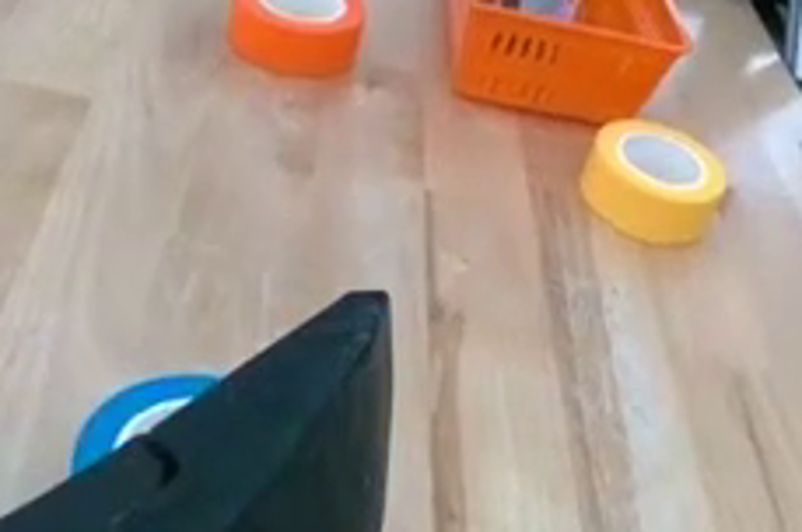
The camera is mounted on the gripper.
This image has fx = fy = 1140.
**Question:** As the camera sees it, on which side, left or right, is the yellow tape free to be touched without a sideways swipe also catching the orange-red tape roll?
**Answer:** right

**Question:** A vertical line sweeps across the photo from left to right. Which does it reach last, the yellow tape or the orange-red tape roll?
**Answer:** the yellow tape

